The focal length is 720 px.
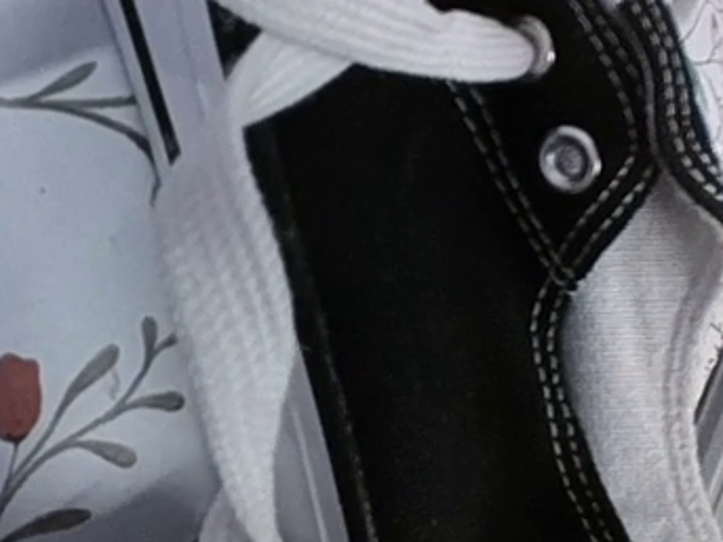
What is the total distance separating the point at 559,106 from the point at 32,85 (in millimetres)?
73

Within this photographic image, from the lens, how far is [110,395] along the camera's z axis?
92 mm

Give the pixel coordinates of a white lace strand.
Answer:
(222, 321)

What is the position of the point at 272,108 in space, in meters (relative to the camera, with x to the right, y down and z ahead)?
(-0.010, -0.019, 0.083)

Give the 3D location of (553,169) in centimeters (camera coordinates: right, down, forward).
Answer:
(2.7, -1.4, 9.9)

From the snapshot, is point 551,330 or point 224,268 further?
point 551,330

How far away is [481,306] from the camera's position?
10.1cm

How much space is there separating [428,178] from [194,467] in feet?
0.175

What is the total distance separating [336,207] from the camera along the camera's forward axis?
0.092 m

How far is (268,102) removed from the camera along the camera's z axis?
0.082 m

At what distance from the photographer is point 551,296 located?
0.102m

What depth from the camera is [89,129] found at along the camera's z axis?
0.092 meters

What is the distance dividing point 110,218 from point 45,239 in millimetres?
10

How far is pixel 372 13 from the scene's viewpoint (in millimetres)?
80

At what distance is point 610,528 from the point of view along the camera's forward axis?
0.328 feet

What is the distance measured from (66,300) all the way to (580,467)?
0.248 feet
